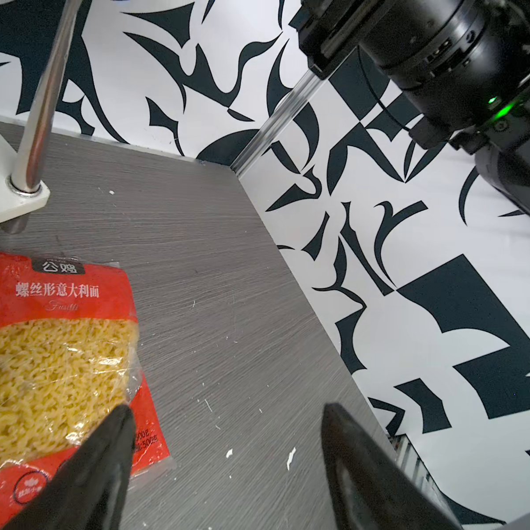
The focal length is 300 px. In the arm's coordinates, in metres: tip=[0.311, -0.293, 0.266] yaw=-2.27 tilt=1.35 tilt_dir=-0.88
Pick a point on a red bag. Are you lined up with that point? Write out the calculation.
Red bag: pixel (39, 350)
Spot straight below the gripper: (27, 522)
Offset right in the image ≈ -0.046 m, ignoring height (the point only appears right of the landing spot because of the viewpoint)
Offset up in the image ≈ 0.103 m
Image right, in the arm's axes = (cos(yaw), sin(yaw)) = (cos(-2.27), sin(-2.27)) = (-0.644, -0.765)
Image up, in the arm's axes = (-sin(yaw), cos(yaw)) = (0.765, -0.644)
Move = offset right * image right + offset up * image up = -0.046 * (-0.644, -0.765) + 0.103 * (0.765, -0.644) = (0.108, -0.031) m
Target = tip + move = (0.311, -0.293) + (0.108, -0.031) = (0.419, -0.324) m
Length of the move = sqrt(0.108^2 + (-0.031)^2) = 0.112 m
Lined up (within 0.02 m)? 0.112 >= 0.02, so no
